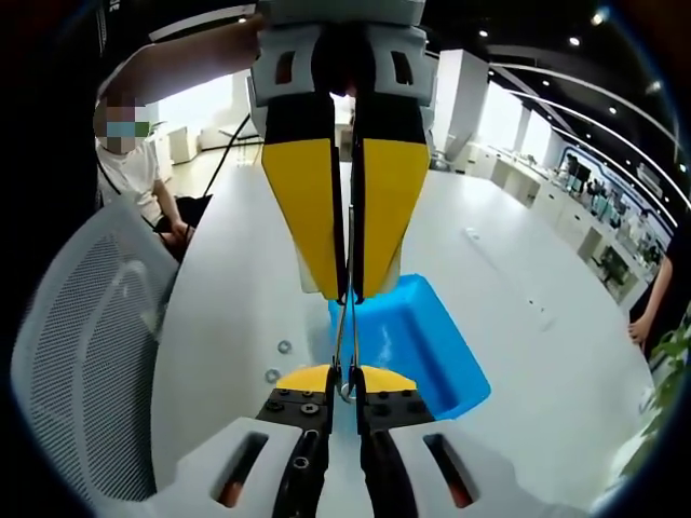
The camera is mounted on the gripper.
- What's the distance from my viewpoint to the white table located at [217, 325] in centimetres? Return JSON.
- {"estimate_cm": 23.9}
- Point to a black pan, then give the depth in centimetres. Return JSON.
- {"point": null, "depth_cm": null}
